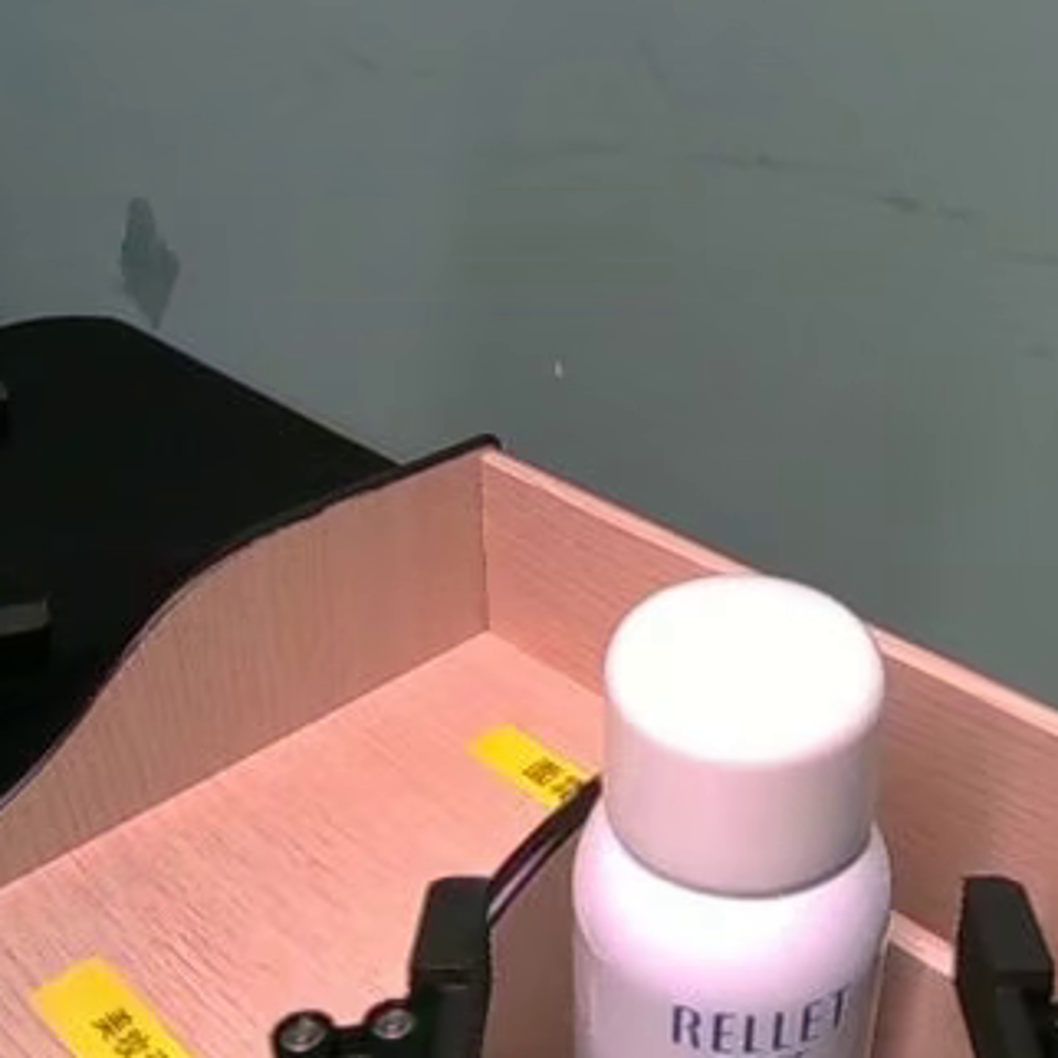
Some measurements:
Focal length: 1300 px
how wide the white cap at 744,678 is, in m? ~0.03 m
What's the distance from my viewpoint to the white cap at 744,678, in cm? ~16 cm
